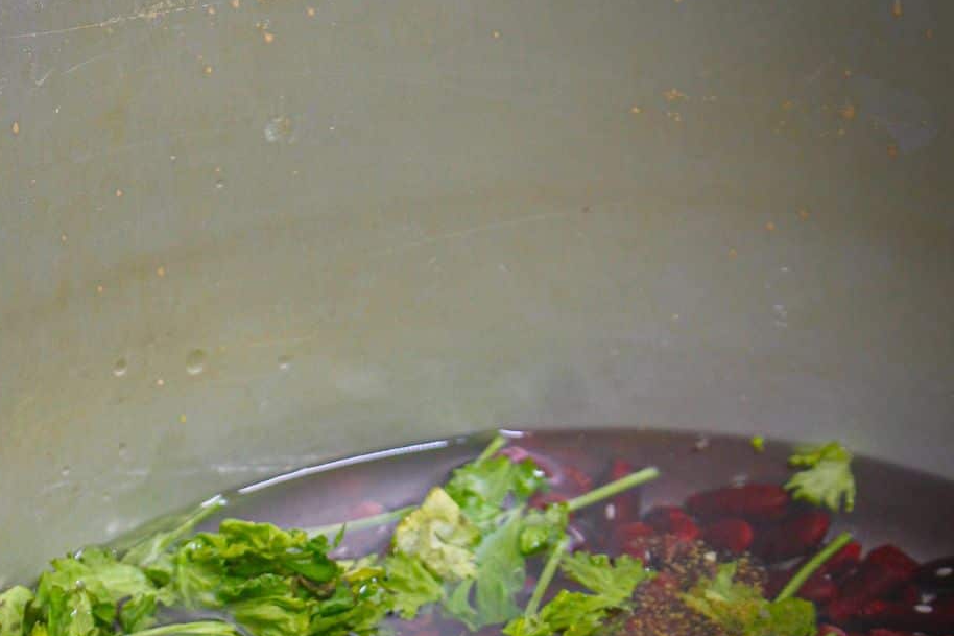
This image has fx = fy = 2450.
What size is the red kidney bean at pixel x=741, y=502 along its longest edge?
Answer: 1.6 cm
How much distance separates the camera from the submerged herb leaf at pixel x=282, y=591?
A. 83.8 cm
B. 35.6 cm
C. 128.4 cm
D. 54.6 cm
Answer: B
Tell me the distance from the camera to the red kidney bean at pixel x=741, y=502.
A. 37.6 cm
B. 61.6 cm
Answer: A
